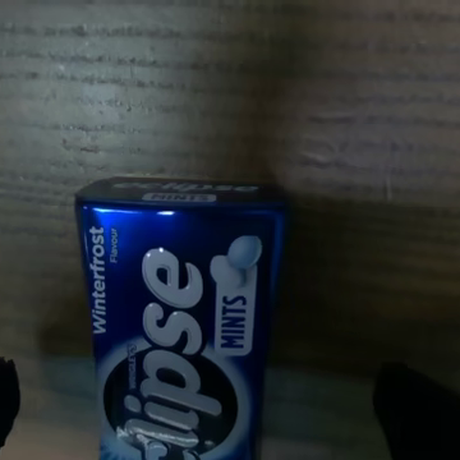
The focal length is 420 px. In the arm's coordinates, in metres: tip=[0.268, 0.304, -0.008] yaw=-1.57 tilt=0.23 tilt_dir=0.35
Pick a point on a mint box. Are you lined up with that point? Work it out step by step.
Mint box: at (176, 318)
Where the gripper would land: (202, 362)
Error right in the image ~ -0.004 m
Error up in the image ~ 0.020 m
Image right, in the arm's axes = (cos(yaw), sin(yaw)) = (cos(-1.57), sin(-1.57)) = (0.001, -1.000)
Image up, in the arm's axes = (-sin(yaw), cos(yaw)) = (1.000, 0.001)
Move = error right * image right + error up * image up = -0.004 * (0.001, -1.000) + 0.020 * (1.000, 0.001) = (0.020, 0.004) m
Goal = tip + move = (0.268, 0.304) + (0.020, 0.004) = (0.288, 0.308) m
Length of the move = sqrt(0.020**2 + 0.004**2) = 0.02040 m
Lined up (within 0.02 m)? 0.02040 >= 0.02, so no
